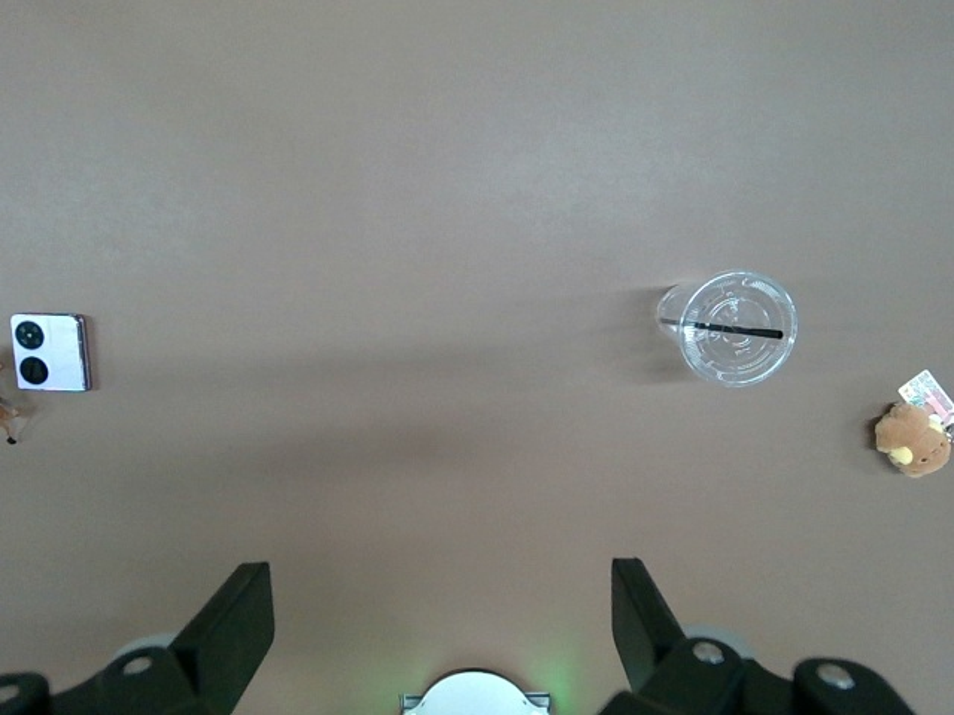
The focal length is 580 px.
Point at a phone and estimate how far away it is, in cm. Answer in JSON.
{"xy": [51, 356], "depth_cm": 63.1}
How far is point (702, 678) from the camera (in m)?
0.098
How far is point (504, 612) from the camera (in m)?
0.687
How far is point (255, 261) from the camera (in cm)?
62.1
